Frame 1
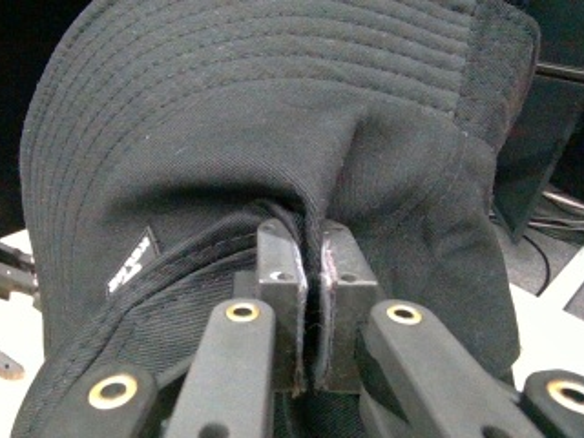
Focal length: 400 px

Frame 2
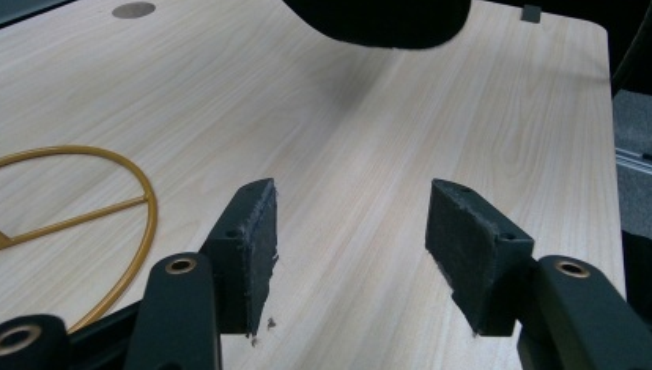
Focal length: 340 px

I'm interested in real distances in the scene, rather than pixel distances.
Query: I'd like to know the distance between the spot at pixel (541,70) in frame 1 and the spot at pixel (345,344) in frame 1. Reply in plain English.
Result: approx 1.164 m
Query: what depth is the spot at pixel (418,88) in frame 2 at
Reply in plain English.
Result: Somewhere near 0.314 m.
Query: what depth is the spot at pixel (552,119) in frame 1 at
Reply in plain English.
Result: Roughly 1.356 m.
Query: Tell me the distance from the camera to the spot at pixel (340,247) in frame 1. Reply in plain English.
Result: The spot at pixel (340,247) in frame 1 sits about 0.091 m away.
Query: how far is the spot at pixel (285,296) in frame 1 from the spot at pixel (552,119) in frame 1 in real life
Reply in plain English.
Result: About 1.571 m.
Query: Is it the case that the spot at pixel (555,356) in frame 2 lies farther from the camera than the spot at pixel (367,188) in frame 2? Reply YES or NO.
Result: NO
